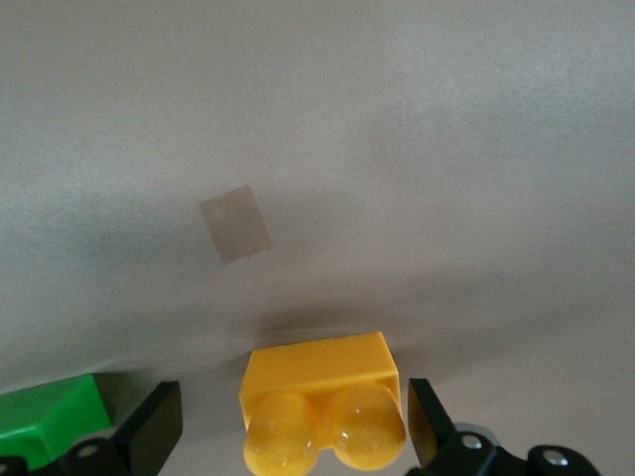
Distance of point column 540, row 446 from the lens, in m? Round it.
0.10
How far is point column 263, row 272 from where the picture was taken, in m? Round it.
0.18
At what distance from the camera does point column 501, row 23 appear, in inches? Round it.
6
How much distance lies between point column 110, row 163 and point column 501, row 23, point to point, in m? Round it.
0.18
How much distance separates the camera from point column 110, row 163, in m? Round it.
0.17
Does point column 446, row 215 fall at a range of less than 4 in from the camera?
no
